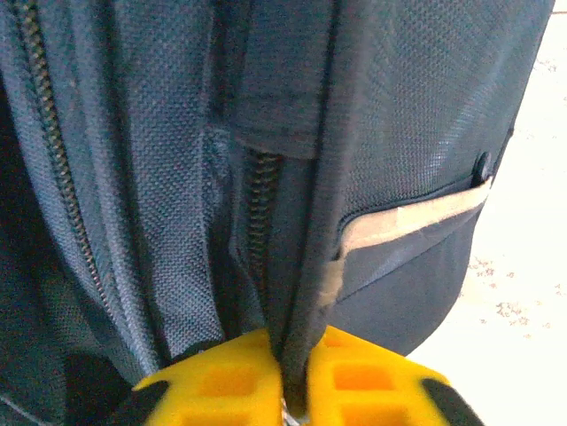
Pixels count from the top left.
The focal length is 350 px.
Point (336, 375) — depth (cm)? 7.0 cm
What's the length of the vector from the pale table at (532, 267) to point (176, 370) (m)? 0.622 m
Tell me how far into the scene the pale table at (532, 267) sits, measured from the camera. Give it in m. 0.537 m
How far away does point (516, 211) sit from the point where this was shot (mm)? 559 mm
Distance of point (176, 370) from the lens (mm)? 67 mm
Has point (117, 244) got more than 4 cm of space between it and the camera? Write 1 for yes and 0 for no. 1
